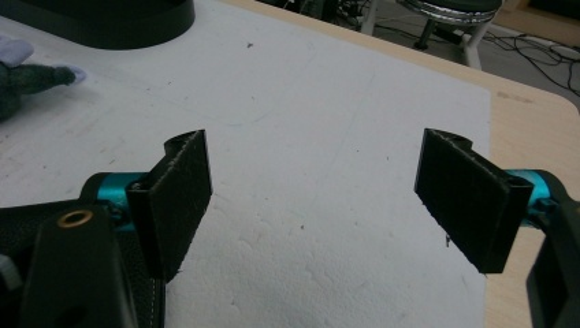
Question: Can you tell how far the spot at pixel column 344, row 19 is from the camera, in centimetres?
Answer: 178.7 cm

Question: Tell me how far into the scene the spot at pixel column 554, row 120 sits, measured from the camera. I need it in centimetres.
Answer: 32.3 cm

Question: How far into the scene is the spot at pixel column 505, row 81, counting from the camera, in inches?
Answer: 14.4 in

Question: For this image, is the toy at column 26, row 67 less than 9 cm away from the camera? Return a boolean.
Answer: false

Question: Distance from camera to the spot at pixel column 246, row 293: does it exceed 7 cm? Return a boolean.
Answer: true

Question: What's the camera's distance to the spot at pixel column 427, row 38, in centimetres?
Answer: 101.1 cm

